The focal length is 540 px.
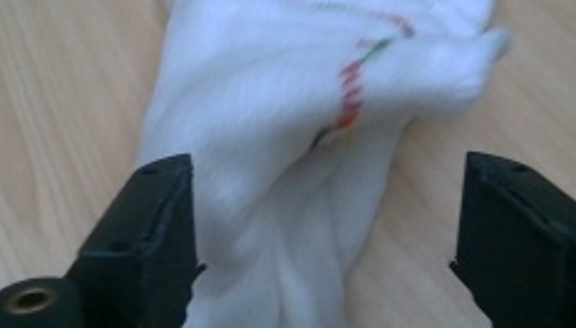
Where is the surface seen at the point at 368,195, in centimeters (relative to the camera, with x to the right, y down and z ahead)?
(2.5, 0.9, 16.6)

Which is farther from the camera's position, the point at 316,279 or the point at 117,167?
the point at 117,167

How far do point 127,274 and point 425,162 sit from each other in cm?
13.5

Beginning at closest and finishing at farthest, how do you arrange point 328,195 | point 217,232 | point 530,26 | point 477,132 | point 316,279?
point 217,232
point 316,279
point 328,195
point 477,132
point 530,26

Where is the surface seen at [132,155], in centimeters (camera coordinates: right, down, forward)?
(-5.1, -0.3, 17.6)

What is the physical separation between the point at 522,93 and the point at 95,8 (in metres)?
0.166

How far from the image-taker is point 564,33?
21.9cm

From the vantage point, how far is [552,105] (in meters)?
0.200

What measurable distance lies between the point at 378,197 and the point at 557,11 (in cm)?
12.6

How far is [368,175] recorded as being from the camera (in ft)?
0.546

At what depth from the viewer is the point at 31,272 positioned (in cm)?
15.4

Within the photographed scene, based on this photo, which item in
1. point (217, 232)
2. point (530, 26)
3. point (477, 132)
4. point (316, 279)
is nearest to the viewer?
point (217, 232)

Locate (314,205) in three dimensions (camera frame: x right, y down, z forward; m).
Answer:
(0.007, 0.011, 0.146)

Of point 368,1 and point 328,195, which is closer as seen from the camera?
point 328,195

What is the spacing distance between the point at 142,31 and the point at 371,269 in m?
0.121

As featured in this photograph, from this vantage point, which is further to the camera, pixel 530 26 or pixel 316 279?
pixel 530 26

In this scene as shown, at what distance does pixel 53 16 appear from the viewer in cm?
20.3

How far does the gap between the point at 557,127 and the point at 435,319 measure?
3.46 inches

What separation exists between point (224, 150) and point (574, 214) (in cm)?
6.9

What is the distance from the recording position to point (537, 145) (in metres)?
0.190

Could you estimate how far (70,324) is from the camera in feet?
0.198

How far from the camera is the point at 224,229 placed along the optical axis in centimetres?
11.3

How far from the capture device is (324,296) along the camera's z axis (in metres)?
0.134
